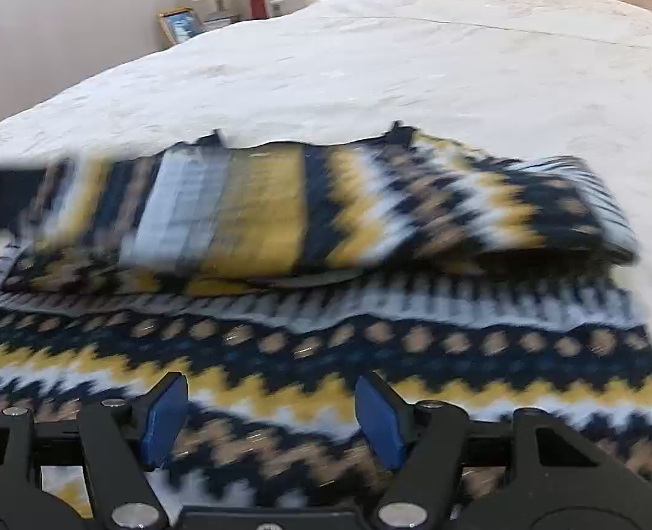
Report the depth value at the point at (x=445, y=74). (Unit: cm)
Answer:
51.7
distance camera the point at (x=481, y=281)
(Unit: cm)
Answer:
20.3
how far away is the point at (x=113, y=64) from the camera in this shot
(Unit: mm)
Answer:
1383
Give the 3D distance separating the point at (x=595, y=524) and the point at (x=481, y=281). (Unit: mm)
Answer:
160
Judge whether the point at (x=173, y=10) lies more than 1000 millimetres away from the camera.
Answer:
Yes.
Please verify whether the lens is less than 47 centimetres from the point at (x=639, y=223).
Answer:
Yes.
